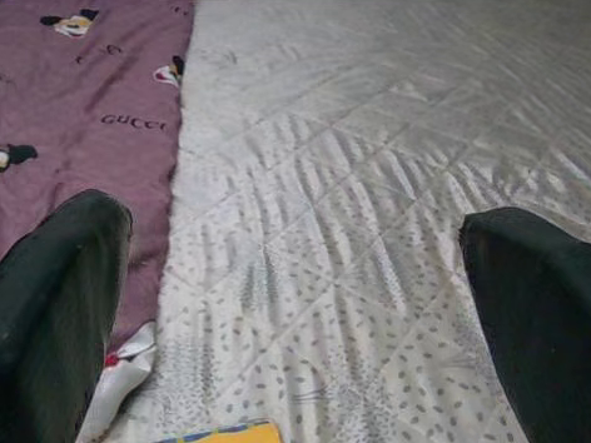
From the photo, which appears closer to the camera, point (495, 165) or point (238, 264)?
point (238, 264)

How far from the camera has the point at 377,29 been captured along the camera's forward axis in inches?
45.80

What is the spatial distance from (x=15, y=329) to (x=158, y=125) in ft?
2.40

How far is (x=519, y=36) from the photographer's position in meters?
1.19

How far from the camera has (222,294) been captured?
542mm

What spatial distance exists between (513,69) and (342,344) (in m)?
0.78

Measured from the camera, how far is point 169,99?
80.6 cm

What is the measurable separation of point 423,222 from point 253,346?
0.28m

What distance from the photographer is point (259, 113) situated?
832 millimetres

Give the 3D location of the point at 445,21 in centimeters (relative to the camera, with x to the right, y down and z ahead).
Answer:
(35.6, -47.9, 122.9)

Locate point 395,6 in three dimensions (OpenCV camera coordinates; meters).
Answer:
(0.250, -0.544, 1.287)

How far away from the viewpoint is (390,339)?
1.691ft

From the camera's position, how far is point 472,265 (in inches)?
4.13

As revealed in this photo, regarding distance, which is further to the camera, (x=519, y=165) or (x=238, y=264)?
(x=519, y=165)

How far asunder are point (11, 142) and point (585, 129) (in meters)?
0.90

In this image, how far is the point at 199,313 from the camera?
52.1cm

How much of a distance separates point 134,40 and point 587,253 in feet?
3.28

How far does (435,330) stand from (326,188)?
245mm

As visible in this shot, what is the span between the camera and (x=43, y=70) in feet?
2.77

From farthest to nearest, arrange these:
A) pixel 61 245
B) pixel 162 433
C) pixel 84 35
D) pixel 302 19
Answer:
pixel 302 19 → pixel 84 35 → pixel 162 433 → pixel 61 245

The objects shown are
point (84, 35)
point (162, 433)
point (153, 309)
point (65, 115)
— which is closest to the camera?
point (162, 433)

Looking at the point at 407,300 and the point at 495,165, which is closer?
the point at 407,300

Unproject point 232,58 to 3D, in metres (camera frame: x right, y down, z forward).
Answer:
(-0.126, -0.324, 0.991)
